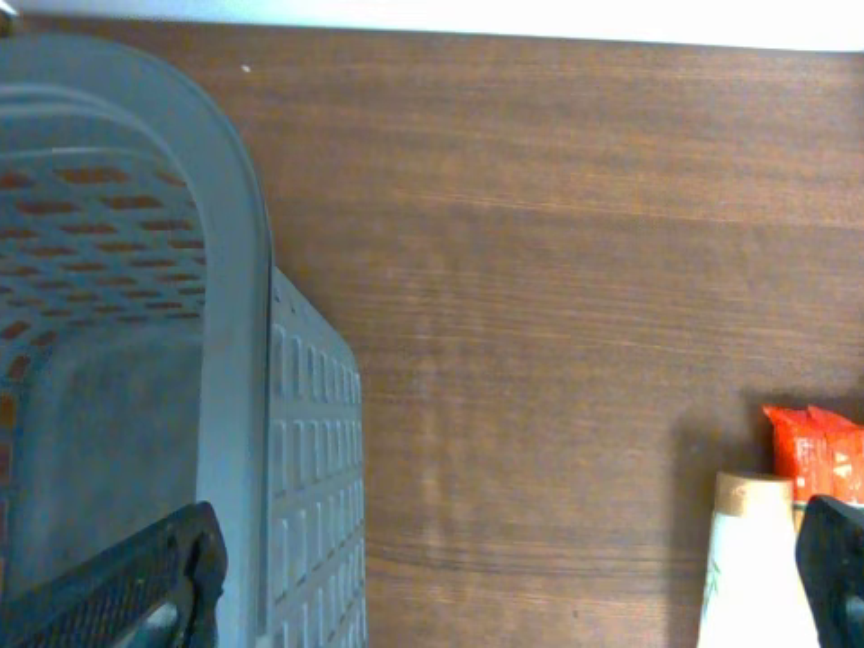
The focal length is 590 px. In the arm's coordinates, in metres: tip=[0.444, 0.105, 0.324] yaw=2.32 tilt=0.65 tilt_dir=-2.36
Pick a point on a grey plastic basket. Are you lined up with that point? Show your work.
Grey plastic basket: at (150, 380)
Where the gripper would land if lowered straight down: (524, 461)
Offset right in the image ~ -0.279 m
Offset up in the image ~ 0.054 m
Image right, in the arm's axes = (cos(yaw), sin(yaw)) = (cos(2.32), sin(2.32)) = (-0.681, 0.732)
Image up, in the arm's axes = (-sin(yaw), cos(yaw)) = (-0.732, -0.681)
Move = offset right * image right + offset up * image up = -0.279 * (-0.681, 0.732) + 0.054 * (-0.732, -0.681) = (0.150, -0.241) m
New position = tip + move = (0.444, 0.105) + (0.150, -0.241) = (0.594, -0.136) m
Distance to move = sqrt(0.150**2 + (-0.241)**2) = 0.284 m
Lined up (within 0.02 m)? 0.284 >= 0.02, so no
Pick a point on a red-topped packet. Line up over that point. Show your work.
Red-topped packet: at (834, 456)
Where the gripper would land if lowered straight down: (524, 461)
Offset right in the image ~ 0.204 m
Offset up in the image ~ 0.005 m
Image right, in the arm's axes = (cos(yaw), sin(yaw)) = (cos(2.32), sin(2.32)) = (-0.681, 0.732)
Image up, in the arm's axes = (-sin(yaw), cos(yaw)) = (-0.732, -0.681)
Move = offset right * image right + offset up * image up = 0.204 * (-0.681, 0.732) + 0.005 * (-0.732, -0.681) = (-0.143, 0.146) m
New position = tip + move = (0.444, 0.105) + (-0.143, 0.146) = (0.301, 0.251) m
Distance to move = sqrt((-0.143)**2 + 0.146**2) = 0.204 m
Lined up to begin with (within 0.02 m)? 0.204 >= 0.02, so no
